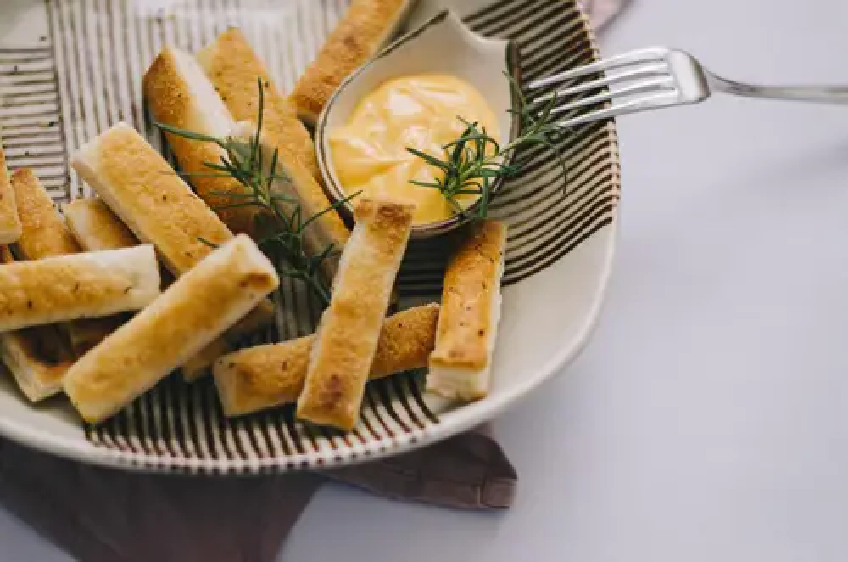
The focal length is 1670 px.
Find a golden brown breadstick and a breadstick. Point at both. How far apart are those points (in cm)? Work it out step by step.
Golden brown breadstick: at (155, 202), depth ≈ 51.1 cm
Breadstick: at (275, 133), depth ≈ 54.8 cm
Gap in the image plane ≈ 4.2 cm
Depth gap = 54.8 − 51.1 = 3.7 cm
Total distance = √(gap in the image plane² + depth gap²) = √(4.2² + 3.7²) = 5.6 cm
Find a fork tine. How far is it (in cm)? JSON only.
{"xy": [602, 67], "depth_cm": 55.7}
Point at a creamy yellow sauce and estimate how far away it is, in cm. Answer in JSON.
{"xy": [404, 129], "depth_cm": 54.9}
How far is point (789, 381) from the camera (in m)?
0.571
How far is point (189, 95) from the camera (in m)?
0.542
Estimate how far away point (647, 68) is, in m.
0.569
